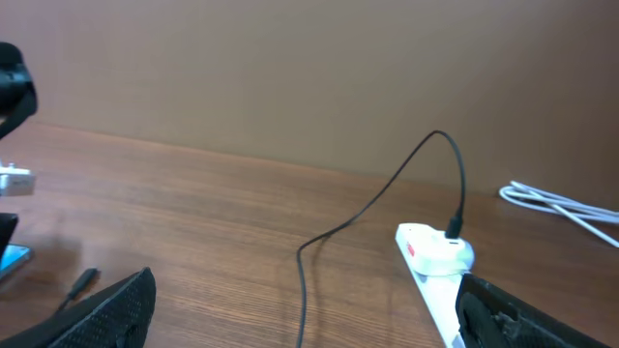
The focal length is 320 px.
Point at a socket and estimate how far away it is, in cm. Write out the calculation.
Pixel: (435, 291)
Edges: (419, 289), (473, 263)
Size in pixels = sqrt((473 - 419)**2 + (289 - 263)**2) = 60 px
True size ~ 6.5 cm
Distance from the camera = focal length * true size / size in pixels = 320 * 6.5 / 60 = 34.7 cm
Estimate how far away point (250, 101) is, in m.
0.60
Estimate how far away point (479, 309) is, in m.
0.08
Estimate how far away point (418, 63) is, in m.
0.53
